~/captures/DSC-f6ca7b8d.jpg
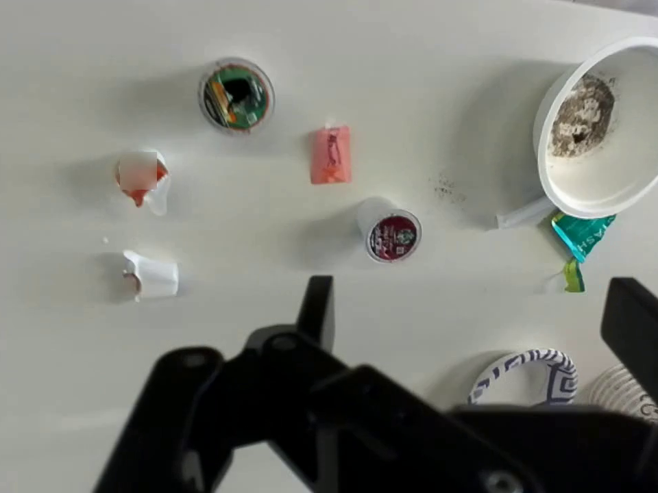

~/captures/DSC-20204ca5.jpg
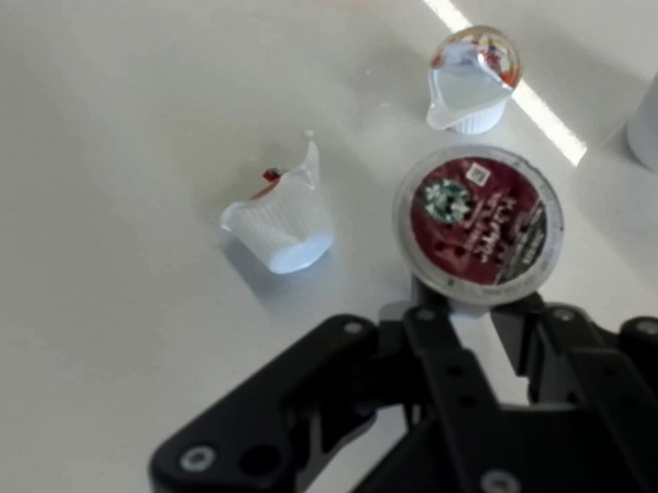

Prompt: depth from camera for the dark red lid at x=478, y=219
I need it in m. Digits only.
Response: 0.138

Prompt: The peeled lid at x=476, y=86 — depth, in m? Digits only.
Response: 0.176

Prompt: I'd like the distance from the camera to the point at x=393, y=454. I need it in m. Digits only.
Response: 0.087

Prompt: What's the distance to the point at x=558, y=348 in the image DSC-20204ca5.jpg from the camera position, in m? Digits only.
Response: 0.114

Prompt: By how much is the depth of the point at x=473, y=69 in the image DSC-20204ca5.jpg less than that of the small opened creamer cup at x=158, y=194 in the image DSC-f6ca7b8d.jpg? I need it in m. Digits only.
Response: 0.185

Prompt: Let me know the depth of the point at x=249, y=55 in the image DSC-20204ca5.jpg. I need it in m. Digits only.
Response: 0.235

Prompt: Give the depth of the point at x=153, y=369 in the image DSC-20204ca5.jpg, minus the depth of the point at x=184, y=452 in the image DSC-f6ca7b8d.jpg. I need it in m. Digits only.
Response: 0.111

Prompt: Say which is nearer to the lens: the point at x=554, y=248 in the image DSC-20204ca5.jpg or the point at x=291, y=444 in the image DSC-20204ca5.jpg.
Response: point at x=291, y=444 in the image DSC-20204ca5.jpg

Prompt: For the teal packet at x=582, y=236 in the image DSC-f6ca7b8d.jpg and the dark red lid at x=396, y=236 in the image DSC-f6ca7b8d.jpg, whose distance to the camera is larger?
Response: teal packet

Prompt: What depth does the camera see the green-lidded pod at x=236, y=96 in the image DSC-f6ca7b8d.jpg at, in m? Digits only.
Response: 0.326

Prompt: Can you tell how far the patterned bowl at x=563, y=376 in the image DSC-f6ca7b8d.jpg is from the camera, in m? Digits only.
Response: 0.574

